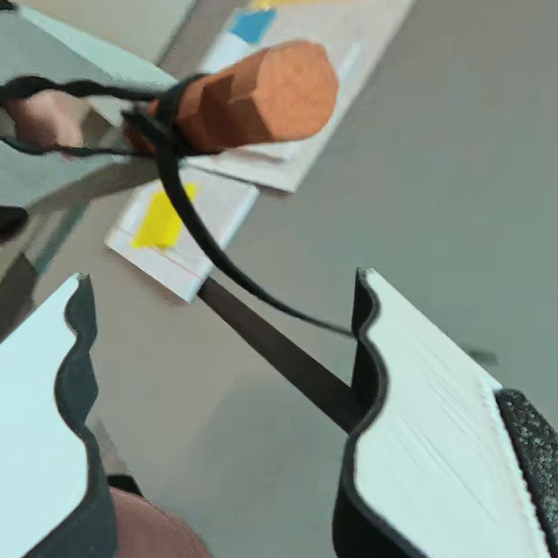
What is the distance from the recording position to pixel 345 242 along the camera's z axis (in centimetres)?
40.3

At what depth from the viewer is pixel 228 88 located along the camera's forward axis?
11.1 cm

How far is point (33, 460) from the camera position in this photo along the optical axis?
0.233 feet

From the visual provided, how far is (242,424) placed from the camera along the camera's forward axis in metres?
0.38

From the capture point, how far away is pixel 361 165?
1.421 feet

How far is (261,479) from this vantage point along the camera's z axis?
345 millimetres
